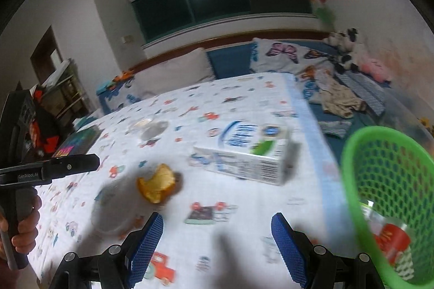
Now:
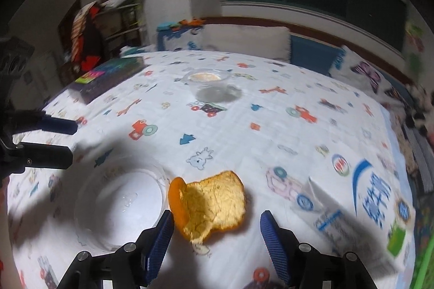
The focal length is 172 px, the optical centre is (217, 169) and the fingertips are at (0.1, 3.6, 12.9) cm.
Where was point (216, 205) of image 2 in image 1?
[161, 183]
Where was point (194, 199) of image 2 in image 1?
[149, 183]
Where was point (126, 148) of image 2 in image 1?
[111, 184]
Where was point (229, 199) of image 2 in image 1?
[166, 177]
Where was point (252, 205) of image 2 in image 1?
[181, 177]
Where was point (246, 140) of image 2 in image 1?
[174, 149]
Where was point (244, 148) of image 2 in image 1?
[173, 154]
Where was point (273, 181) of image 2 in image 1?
[190, 161]
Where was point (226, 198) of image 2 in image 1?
[165, 177]
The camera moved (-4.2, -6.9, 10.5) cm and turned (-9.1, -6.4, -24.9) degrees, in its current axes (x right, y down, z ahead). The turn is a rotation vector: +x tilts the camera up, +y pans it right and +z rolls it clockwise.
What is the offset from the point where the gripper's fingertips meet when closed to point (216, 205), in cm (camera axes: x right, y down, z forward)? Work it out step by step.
Same point in image 1: (161, 183)
Lens distortion: small
Without the rotation = (161, 183) rotated by (9.1, 6.4, 24.9) degrees = (186, 136)
Shift in y = 136 − 205 = -69 px
Pixels from centre = 136 − 169 = -33 px
Depth = (focal length × move down − pixels from centre × move ahead) ÷ shift = (172 × (-6.9) − (-33) × 10.5) ÷ (-69) = (-1186.8 − (-346.5)) ÷ (-69) = -840.3 ÷ (-69) = 12.2 cm
Right of the camera = (x − centre x) × depth ÷ focal length = (216 − 217) × 12.2 ÷ 172 = -0.1 cm
Down from the camera = (y − centre y) × depth ÷ focal length = (205 − 169) × 12.2 ÷ 172 = 2.6 cm
From the fingertips = (right, down, depth) − fingertips = (-0.1, 2.6, 12.2) − (0.1, 3.6, 12.9) = (-0.2, -1.0, -0.7) cm
Between the fingers? maybe
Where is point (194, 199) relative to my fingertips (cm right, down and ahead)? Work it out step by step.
Same point in image 1: (149, 183)
Lens distortion: small
Without the rotation = (149, 183) rotated by (9.1, 6.4, 24.9) degrees = (175, 131)
Shift in y = 131 − 199 = -68 px
Pixels from centre = 131 − 169 = -38 px
Depth = (focal length × move down − pixels from centre × move ahead) ÷ shift = (172 × (-6.9) − (-38) × 10.5) ÷ (-68) = (-1186.8 − (-399)) ÷ (-68) = -787.8 ÷ (-68) = 11.6 cm
Right of the camera = (x − centre x) × depth ÷ focal length = (194 − 217) × 11.6 ÷ 172 = -1.6 cm
Down from the camera = (y − centre y) × depth ÷ focal length = (199 − 169) × 11.6 ÷ 172 = 2.0 cm
From the fingertips = (right, down, depth) − fingertips = (-1.6, 2.0, 11.6) − (0.1, 3.6, 12.9) = (-1.7, -1.6, -1.3) cm
Between the fingers? no
